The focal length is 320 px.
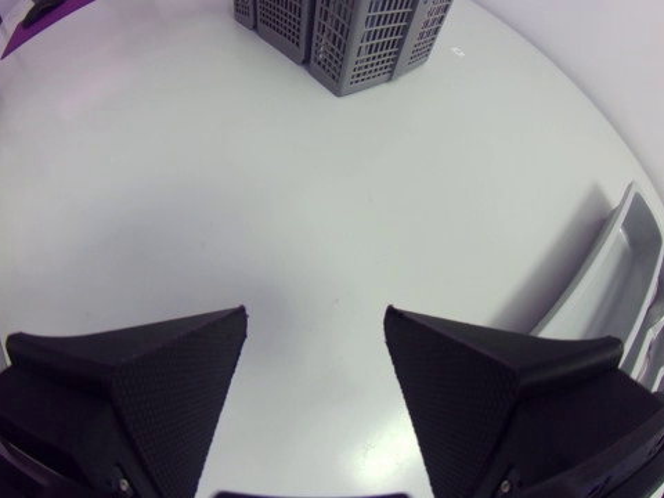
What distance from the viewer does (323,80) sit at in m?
0.27

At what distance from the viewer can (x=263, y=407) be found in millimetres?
175

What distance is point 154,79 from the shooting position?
10.22 inches

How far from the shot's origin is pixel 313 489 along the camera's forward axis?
0.16m

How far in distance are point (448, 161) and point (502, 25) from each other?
17.68 inches

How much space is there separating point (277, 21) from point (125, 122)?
0.18 meters

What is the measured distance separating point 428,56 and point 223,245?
310 mm

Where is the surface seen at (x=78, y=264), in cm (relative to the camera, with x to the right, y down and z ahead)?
(-19.5, 1.5, 18.5)

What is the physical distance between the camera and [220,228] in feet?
0.70

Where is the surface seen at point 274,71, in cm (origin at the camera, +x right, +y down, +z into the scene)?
(-5.7, -18.0, 27.9)

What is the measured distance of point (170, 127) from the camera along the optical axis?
239 millimetres

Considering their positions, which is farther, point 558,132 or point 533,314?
point 558,132

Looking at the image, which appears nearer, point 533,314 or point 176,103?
point 533,314

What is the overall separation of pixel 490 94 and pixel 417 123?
0.459ft

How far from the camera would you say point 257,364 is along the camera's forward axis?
0.18 metres

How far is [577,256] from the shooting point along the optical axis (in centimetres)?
25.1

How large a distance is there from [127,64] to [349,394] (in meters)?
0.41

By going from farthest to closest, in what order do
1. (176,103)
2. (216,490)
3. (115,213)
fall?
1. (176,103)
2. (115,213)
3. (216,490)

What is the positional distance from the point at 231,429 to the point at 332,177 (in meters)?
0.19

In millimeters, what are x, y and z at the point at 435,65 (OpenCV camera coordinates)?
(127, -220, 320)

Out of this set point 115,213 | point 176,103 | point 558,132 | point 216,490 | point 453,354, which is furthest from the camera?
point 558,132

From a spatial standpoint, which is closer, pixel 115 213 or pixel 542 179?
pixel 115 213

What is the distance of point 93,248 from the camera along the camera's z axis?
19.2 cm
